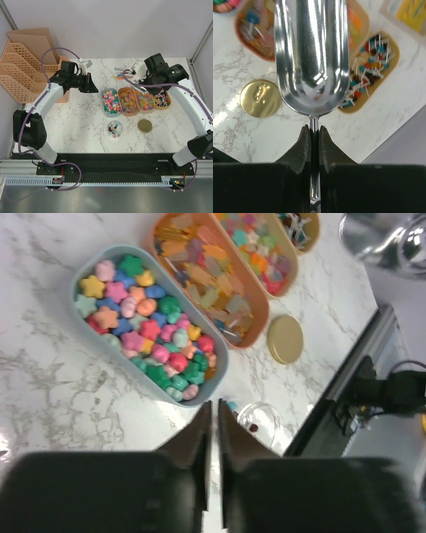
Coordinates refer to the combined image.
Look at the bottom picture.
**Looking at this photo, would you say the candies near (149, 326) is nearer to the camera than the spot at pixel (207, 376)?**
yes

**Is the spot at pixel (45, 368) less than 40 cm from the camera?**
yes

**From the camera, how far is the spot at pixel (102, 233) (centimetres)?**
28.3 cm

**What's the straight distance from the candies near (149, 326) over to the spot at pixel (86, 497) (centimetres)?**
26.6 cm

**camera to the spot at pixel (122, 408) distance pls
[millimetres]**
299 mm

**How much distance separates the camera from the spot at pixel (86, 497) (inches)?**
1.2 in

